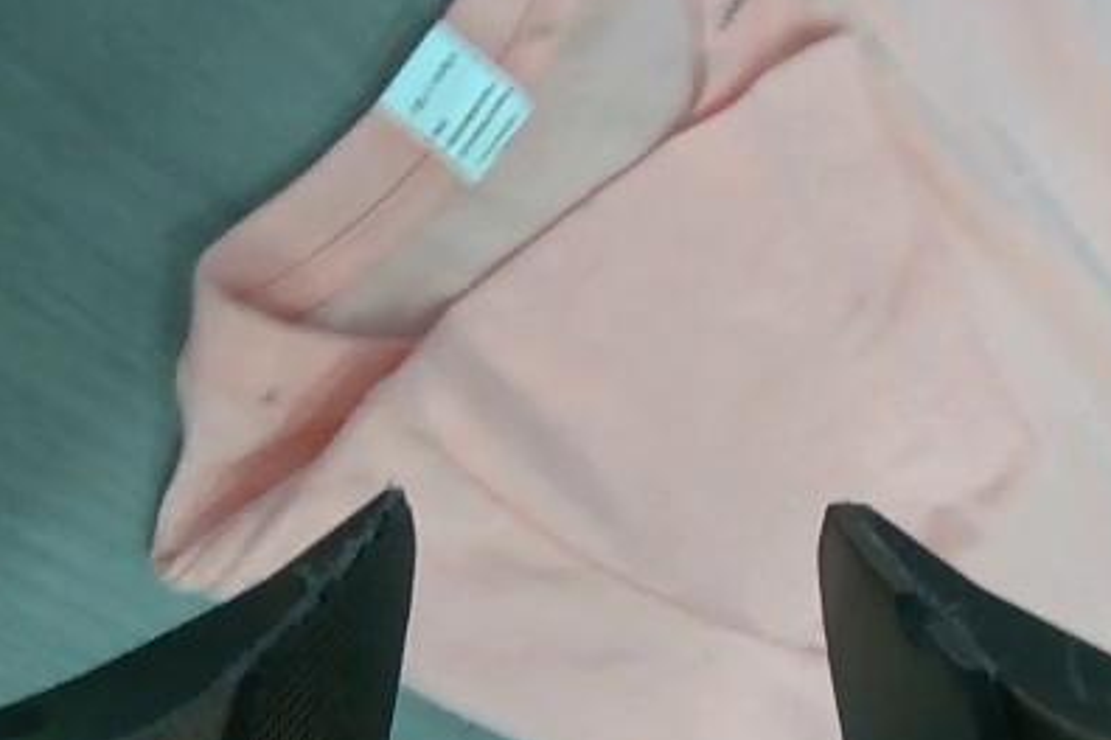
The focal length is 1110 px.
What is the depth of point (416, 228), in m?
0.279
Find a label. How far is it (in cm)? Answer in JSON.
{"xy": [444, 96], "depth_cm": 26.9}
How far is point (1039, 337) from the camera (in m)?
0.386
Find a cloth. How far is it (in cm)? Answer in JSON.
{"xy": [913, 26], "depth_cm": 33.5}
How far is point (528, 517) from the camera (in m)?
0.310
